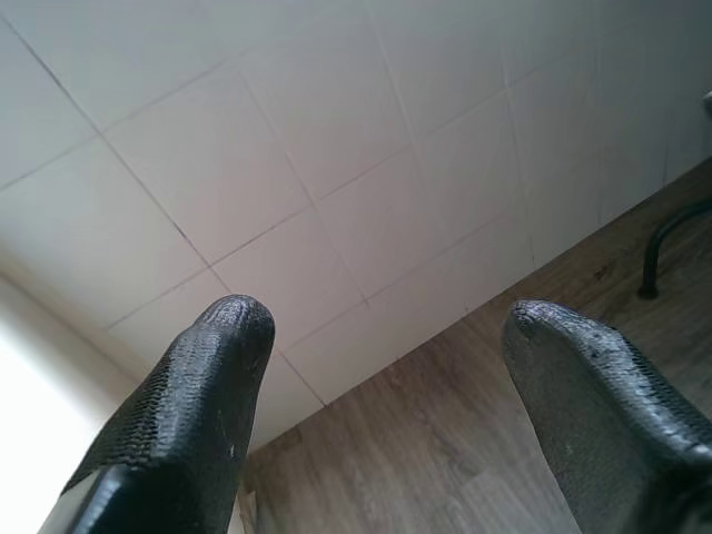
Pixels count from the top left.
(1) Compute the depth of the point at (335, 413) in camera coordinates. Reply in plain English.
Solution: It's 97.5cm away.
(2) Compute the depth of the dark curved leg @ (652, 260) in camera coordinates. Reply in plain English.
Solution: It's 84.4cm away.
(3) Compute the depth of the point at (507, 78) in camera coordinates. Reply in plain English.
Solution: It's 76.9cm away.
